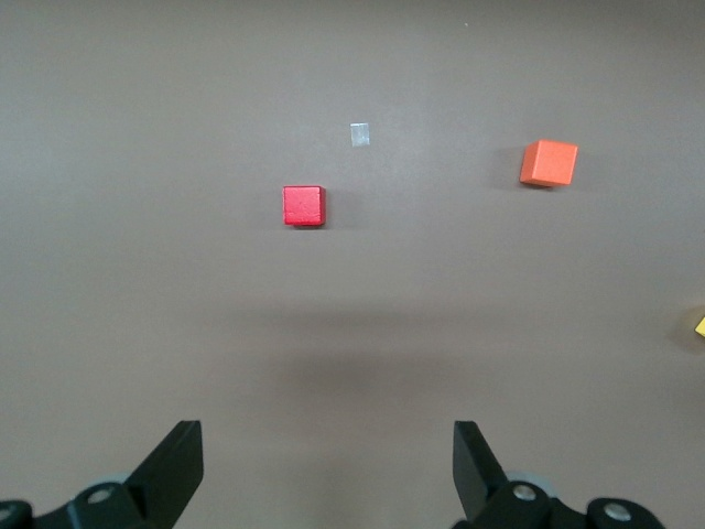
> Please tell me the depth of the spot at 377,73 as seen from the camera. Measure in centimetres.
56.6 centimetres
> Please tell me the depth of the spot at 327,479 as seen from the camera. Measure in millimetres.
648 millimetres
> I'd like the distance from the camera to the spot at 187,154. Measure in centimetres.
59.0 centimetres
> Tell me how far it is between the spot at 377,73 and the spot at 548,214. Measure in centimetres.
30.0 centimetres
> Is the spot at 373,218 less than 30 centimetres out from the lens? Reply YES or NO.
NO
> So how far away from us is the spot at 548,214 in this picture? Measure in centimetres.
58.3 centimetres
